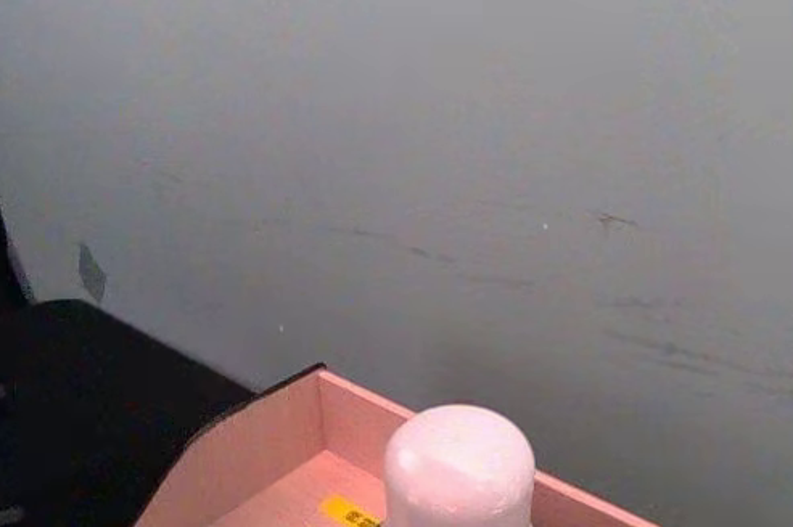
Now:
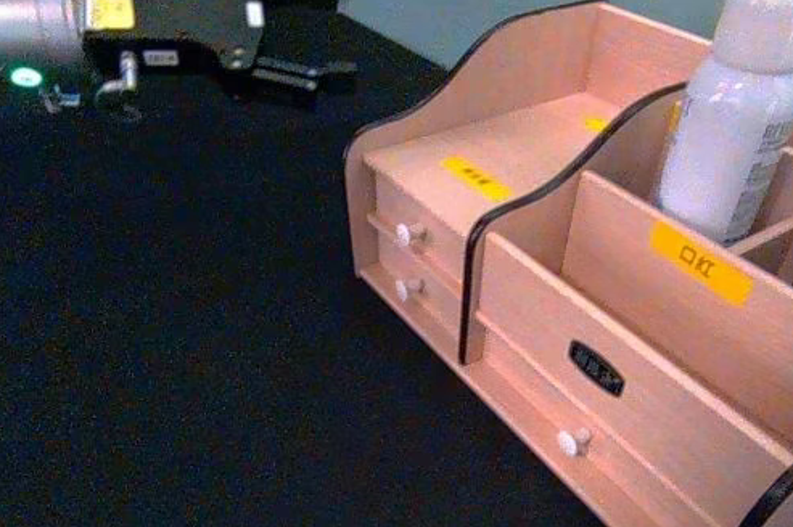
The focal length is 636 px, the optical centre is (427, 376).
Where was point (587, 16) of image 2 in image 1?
[306, 389]
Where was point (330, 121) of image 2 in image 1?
[61, 478]
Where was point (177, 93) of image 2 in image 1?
out of view
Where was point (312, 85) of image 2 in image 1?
out of view
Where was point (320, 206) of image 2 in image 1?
out of view
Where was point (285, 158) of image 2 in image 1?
out of view
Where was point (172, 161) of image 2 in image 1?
out of view
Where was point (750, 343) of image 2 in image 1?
out of view
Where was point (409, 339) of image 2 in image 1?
out of view
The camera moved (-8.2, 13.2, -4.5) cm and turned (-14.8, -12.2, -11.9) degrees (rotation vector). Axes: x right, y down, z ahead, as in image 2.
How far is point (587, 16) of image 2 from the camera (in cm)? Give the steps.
Match in image 1: (306, 389)
Lens distortion: small
Corrected for the turn = (306, 389) rotated by (14.8, 12.2, 11.9) degrees = (458, 212)
Parallax in y = 212 − 16 = 196 px
Pixels from centre = 212 − 376 = -164 px
Depth = (focal length × move down − pixels from centre × move ahead) ÷ parallax = (636 × 13.2 − (-164) × (-4.5)) ÷ 196 = (8395.2 − 738) ÷ 196 = 7657.2 ÷ 196 = 39.1 cm
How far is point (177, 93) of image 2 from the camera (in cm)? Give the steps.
Match in image 1: out of view, so can't triangulate
Estimated depth ≈ 60.7 cm
